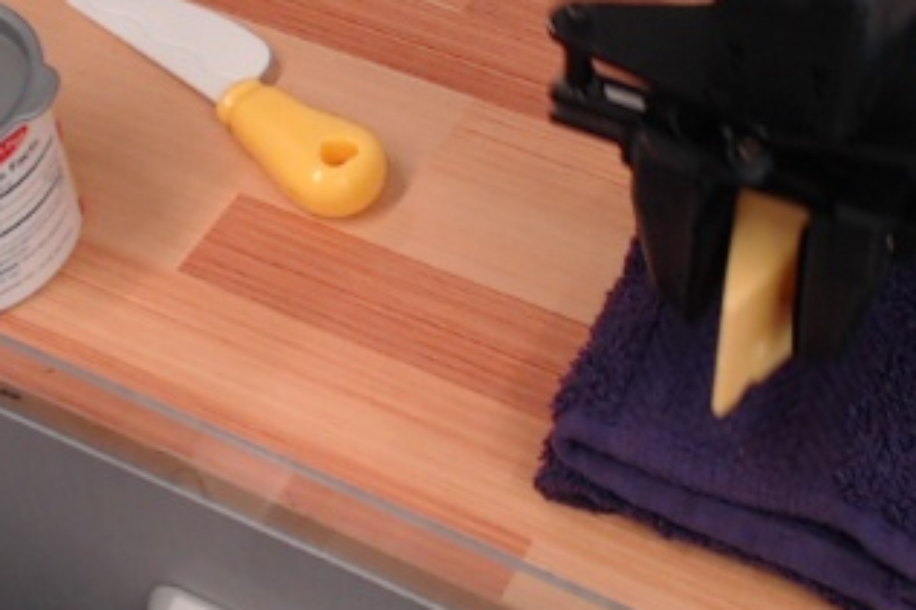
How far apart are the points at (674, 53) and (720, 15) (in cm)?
2.7
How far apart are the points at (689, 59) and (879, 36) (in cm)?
4.0
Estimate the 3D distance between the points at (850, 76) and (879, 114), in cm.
2.0
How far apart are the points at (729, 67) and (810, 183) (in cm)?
3.5
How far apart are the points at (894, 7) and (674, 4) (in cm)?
4.9
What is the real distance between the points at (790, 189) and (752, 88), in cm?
3.2
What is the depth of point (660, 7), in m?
0.36
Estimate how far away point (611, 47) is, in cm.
34.9
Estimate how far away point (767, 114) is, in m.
0.33
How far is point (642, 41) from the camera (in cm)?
35.0
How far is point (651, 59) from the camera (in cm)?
34.7
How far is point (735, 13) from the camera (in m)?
0.32
